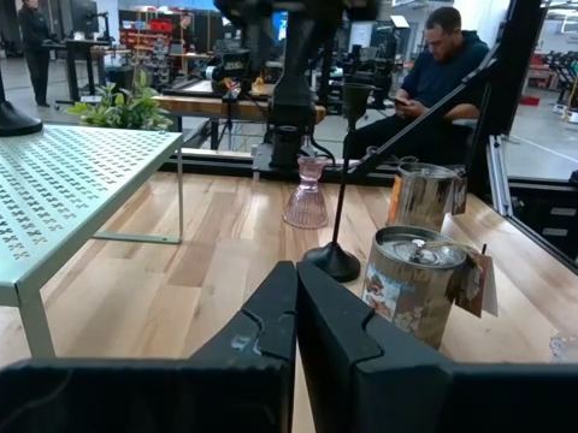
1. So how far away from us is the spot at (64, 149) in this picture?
Approx. 35 cm
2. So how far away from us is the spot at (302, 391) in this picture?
Approx. 29 cm
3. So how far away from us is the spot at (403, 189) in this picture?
Approx. 50 cm
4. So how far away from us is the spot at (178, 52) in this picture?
Approx. 306 cm
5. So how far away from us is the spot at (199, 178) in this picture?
Approx. 73 cm
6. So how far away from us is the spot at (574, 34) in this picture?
Approx. 337 cm
